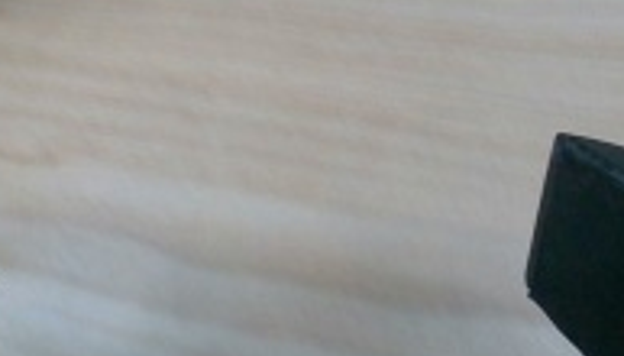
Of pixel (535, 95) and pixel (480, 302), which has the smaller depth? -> That would be pixel (480, 302).
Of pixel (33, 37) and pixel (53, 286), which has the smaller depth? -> That would be pixel (53, 286).
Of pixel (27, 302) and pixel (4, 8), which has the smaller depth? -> That would be pixel (27, 302).
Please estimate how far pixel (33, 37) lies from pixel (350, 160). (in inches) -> It comes to 3.6 inches.
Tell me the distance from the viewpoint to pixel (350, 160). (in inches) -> I'd estimate 6.5 inches.
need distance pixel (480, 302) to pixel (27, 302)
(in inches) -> The distance is about 3.5 inches.
